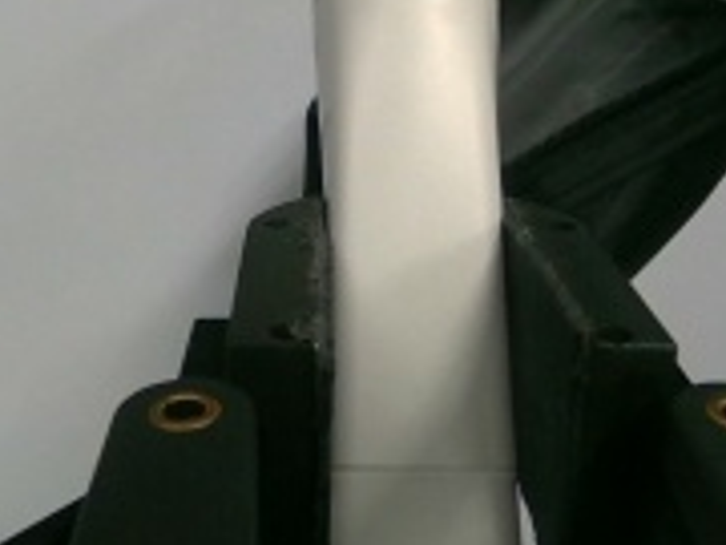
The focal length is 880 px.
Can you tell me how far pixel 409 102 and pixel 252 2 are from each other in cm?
19.4

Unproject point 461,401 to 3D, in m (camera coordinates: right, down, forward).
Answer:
(0.010, 0.013, 0.094)

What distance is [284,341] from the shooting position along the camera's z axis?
7.7cm

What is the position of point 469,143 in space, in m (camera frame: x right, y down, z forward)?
(0.013, -0.016, 0.107)

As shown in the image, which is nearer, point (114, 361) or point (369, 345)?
point (369, 345)

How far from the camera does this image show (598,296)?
83mm

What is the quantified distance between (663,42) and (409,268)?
228mm

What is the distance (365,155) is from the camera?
0.106 m

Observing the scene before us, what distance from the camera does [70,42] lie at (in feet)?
0.870

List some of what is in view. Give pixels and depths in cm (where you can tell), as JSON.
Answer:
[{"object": "white tube", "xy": [409, 155], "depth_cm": 10.4}, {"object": "black pouch", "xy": [667, 70]}]

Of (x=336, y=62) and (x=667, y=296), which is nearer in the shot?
(x=336, y=62)

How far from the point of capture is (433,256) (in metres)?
0.098

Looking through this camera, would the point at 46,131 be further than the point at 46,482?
Yes

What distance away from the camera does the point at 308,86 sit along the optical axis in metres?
0.262

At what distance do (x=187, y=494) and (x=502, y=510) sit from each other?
40 mm

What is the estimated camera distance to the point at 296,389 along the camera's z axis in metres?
0.078

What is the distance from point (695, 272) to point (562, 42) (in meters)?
0.094

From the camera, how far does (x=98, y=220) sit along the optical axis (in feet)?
0.735
